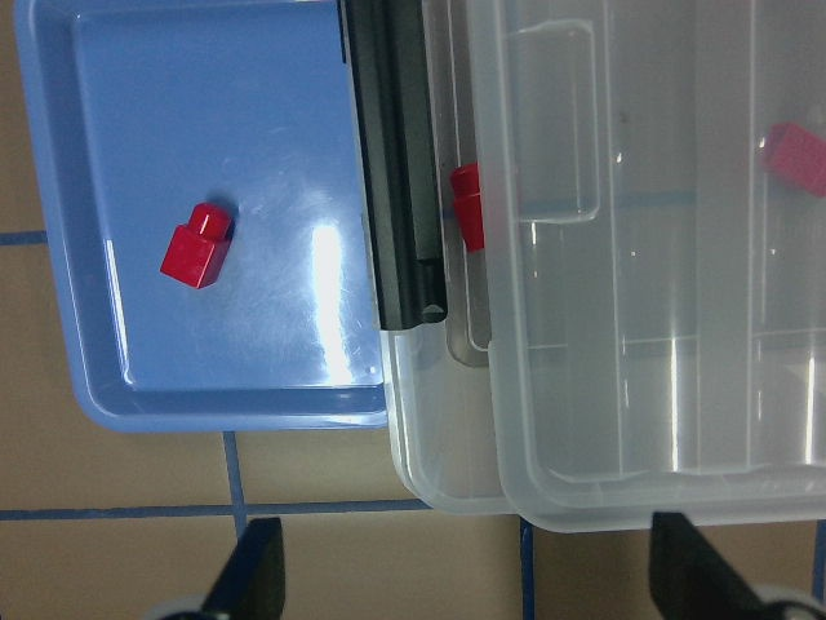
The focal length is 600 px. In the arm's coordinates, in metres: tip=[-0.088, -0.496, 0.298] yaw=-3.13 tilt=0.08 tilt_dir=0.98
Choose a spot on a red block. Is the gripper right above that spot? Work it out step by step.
Red block: pixel (199, 244)
Going straight down, the gripper lands at: (452, 319)
Offset right in the picture ≈ -0.178 m
Offset up in the picture ≈ 0.062 m
Picture right, in the arm's axes = (cos(yaw), sin(yaw)) = (cos(-3.13), sin(-3.13)) = (-1.000, -0.012)
Picture up, in the arm's axes = (-sin(yaw), cos(yaw)) = (0.012, -1.000)
Move = offset right · picture right + offset up · picture up = -0.178 · (-1.000, -0.012) + 0.062 · (0.012, -1.000) = (0.179, -0.060) m
New position = tip + move = (-0.088, -0.496) + (0.179, -0.060) = (0.091, -0.556) m
Distance to move = √(0.179² + (-0.060)²) = 0.189 m
Lined up (within 0.02 m)? 0.189 ≥ 0.02, so no
